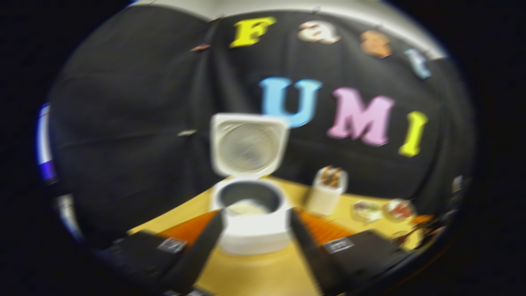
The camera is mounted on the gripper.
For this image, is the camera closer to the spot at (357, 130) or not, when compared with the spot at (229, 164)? No.
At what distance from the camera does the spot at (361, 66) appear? Approximately 53.5 cm.
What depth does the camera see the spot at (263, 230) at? Approximately 25.6 cm.
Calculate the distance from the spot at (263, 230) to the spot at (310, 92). Approximately 72.0 cm.
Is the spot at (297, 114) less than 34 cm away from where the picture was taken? No.
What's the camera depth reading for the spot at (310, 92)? Approximately 68.4 cm.
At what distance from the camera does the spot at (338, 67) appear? Approximately 59.0 cm.
